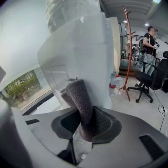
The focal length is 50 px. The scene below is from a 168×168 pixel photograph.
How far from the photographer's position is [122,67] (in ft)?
5.290

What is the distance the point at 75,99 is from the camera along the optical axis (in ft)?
0.279

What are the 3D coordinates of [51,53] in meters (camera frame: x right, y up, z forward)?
(-0.096, 0.087, 0.116)

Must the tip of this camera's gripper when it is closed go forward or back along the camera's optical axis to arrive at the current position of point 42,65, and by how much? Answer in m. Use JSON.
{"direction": "forward", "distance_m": 0.063}

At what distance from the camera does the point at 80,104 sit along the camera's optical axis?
0.086 metres

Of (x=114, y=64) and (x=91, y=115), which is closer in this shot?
(x=91, y=115)

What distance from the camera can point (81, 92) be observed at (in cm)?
8.2

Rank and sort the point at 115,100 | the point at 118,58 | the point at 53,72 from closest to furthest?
the point at 53,72, the point at 115,100, the point at 118,58

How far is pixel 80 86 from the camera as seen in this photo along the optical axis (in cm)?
8.2

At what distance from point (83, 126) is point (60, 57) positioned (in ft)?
0.518

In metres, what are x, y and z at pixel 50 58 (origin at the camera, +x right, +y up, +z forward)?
(-0.101, 0.076, 0.126)

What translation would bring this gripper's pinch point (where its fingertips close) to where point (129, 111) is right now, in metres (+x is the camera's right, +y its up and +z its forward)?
(0.771, -0.427, 0.481)

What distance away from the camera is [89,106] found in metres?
0.091

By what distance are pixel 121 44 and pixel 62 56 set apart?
1814 millimetres

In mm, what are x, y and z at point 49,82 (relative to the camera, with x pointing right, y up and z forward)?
(-150, 4, 197)

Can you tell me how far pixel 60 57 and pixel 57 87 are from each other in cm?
11.9

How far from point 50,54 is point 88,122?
0.195m

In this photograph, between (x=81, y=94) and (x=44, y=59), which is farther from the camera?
(x=44, y=59)

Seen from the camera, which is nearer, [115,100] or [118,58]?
[115,100]

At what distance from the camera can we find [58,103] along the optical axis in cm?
48.3

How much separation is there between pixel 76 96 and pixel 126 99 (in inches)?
46.00

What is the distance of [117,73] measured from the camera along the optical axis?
126.4 centimetres

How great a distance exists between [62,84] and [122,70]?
7.493 ft

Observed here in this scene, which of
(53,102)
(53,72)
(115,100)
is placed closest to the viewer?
(53,72)

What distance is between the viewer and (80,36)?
54 mm

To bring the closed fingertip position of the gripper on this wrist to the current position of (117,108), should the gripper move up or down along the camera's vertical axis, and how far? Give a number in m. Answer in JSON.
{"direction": "down", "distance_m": 0.382}

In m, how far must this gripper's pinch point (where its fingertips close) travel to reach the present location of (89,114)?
0.022
